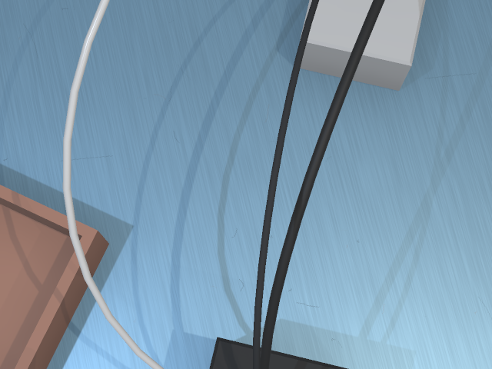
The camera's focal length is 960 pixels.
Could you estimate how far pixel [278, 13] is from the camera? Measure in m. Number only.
0.722
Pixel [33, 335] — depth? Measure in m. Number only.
0.615
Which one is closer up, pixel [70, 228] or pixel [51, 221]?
pixel [70, 228]
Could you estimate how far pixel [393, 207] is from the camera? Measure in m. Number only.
0.690
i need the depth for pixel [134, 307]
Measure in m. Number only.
0.674
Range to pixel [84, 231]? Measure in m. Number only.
0.630
